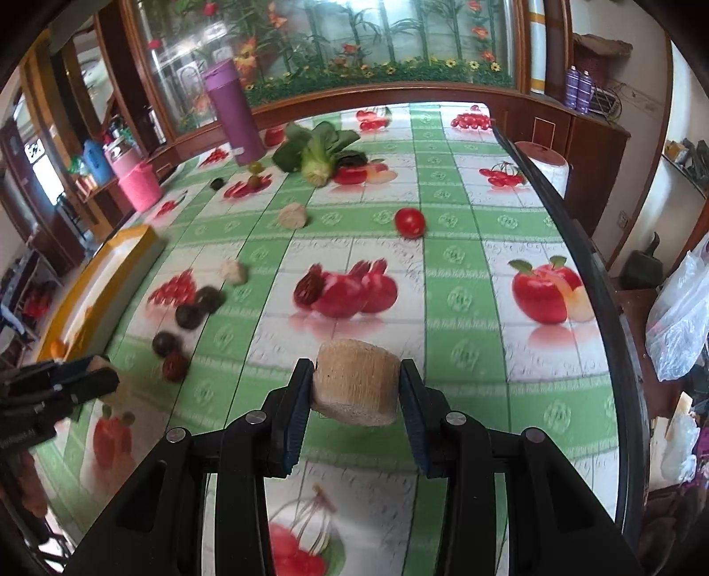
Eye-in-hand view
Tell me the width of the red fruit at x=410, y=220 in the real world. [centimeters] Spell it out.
three centimetres
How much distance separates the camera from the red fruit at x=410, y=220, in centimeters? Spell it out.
twenty-four centimetres
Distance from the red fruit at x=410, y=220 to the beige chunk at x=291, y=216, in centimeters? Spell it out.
twelve centimetres
